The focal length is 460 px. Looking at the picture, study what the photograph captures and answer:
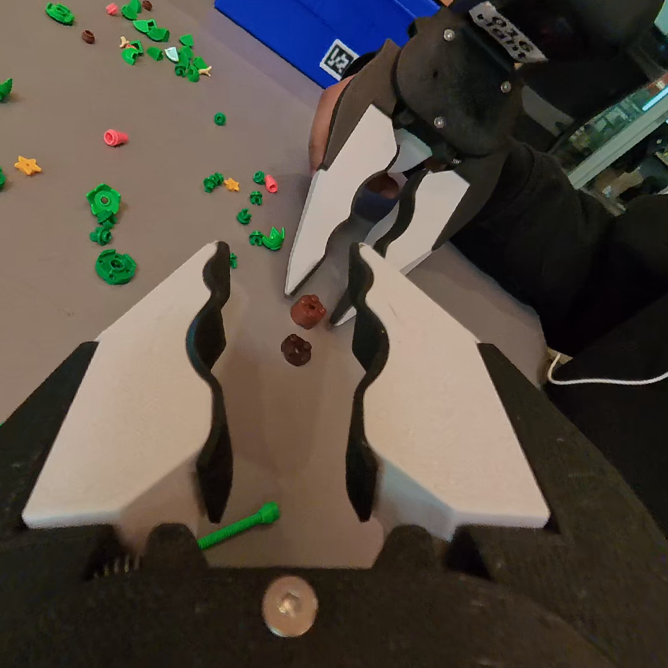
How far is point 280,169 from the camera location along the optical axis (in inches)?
12.50

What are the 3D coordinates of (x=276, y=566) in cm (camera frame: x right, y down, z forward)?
(-2.1, 8.0, 17.0)

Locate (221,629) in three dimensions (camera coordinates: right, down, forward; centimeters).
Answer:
(-1.2, 3.0, 5.1)

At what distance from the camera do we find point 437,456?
0.074 m

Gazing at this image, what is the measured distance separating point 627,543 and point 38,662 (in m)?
0.070

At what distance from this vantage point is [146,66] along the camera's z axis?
28.5cm

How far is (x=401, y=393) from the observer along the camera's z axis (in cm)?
8.4

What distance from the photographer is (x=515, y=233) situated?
0.385 m

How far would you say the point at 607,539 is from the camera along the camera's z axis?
6.7 centimetres

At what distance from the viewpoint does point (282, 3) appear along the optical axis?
39.7 cm

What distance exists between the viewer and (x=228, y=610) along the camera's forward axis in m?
0.052

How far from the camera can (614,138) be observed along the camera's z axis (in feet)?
12.033

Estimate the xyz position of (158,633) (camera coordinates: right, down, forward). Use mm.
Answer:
(-19, 31, 50)
